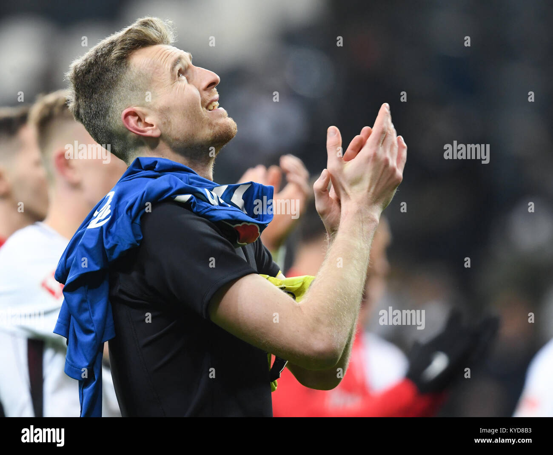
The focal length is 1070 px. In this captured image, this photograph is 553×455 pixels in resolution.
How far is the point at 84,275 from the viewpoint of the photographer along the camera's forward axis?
1759 millimetres

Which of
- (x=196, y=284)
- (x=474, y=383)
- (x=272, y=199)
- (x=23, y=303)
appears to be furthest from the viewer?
(x=474, y=383)

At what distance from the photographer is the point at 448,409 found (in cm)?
500

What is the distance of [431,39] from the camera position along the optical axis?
575cm

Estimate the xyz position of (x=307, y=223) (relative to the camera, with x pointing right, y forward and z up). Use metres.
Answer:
(0.14, 4.90, 0.02)

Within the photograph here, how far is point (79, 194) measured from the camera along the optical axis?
4.58m

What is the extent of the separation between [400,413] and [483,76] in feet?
6.69

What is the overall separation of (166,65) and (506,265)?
3748mm

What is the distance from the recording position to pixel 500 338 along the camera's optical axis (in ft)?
17.6

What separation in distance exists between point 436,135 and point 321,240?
108 centimetres

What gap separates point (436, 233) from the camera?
5.55 metres

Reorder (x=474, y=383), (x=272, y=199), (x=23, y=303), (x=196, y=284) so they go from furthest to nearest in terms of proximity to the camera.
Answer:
(x=474, y=383) > (x=23, y=303) > (x=272, y=199) > (x=196, y=284)

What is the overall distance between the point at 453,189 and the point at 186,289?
13.9 ft

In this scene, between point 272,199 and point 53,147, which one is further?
point 53,147

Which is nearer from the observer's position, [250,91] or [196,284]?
[196,284]

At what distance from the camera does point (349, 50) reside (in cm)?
551

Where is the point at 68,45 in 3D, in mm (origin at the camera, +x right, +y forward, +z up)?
(-956, 4930, 837)

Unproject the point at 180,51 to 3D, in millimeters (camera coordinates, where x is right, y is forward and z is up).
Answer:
(-206, 2295, 378)

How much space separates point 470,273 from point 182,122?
364cm

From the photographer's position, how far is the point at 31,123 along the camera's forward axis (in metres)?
4.74

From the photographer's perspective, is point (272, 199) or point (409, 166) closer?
point (272, 199)

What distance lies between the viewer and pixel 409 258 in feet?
17.8

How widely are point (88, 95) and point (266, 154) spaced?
2.78m
